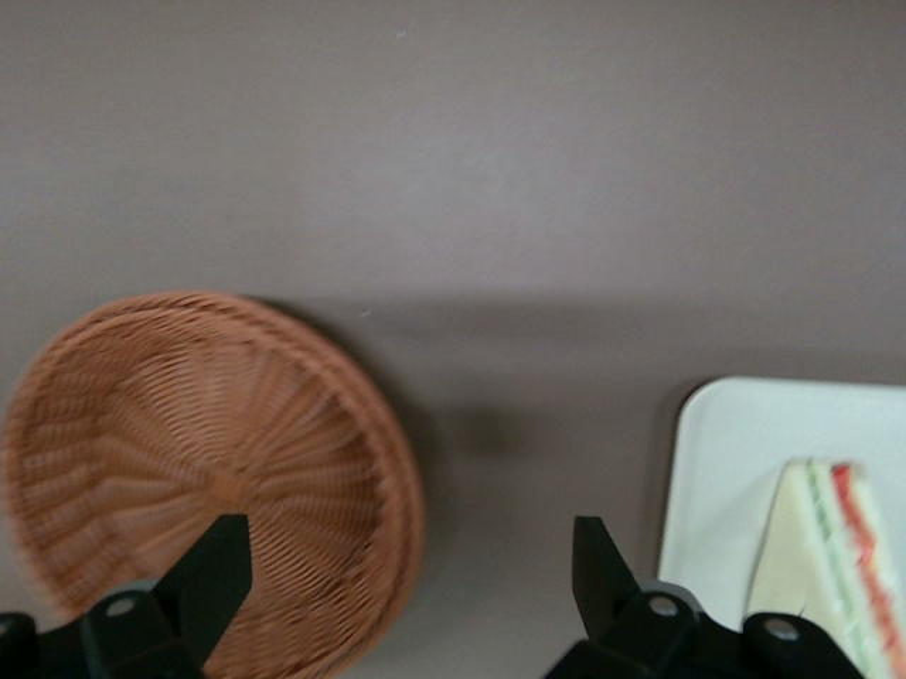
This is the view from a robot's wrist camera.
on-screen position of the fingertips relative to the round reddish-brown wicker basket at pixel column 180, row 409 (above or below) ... below
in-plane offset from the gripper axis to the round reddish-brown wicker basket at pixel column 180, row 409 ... 19cm to the left, then 3cm down
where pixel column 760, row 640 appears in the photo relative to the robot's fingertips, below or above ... below
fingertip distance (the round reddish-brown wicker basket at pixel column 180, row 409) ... 30cm
